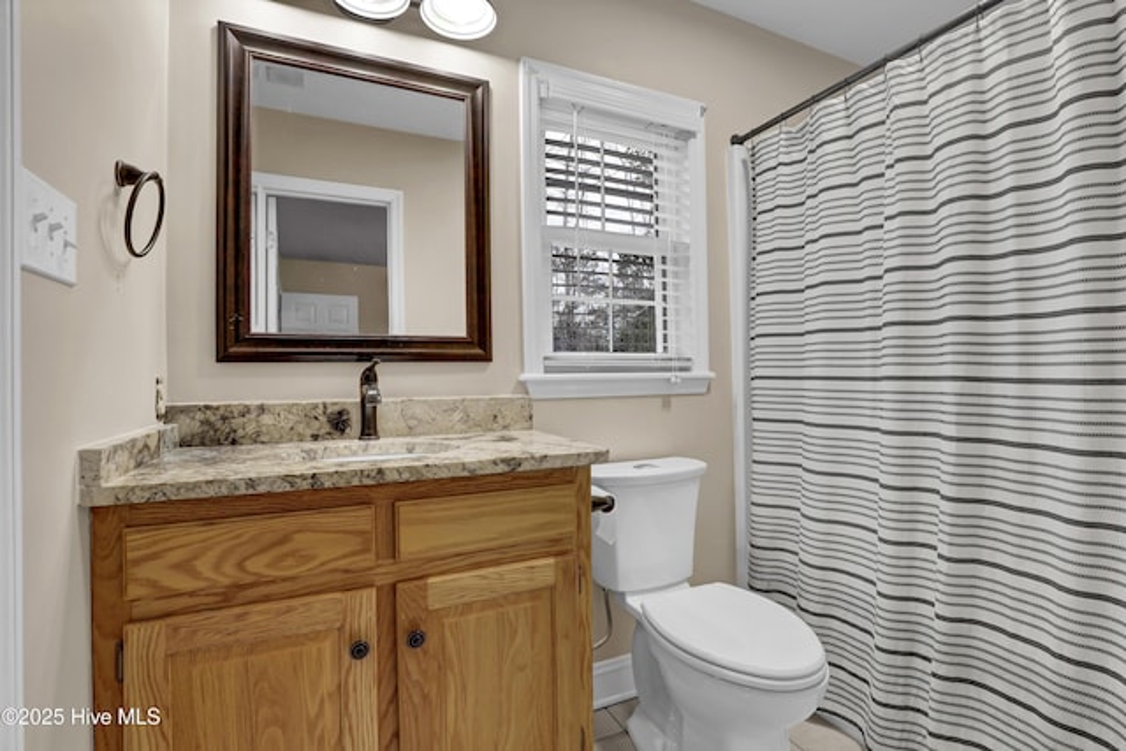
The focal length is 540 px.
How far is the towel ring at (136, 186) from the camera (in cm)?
106.2
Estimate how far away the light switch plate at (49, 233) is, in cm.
76.4
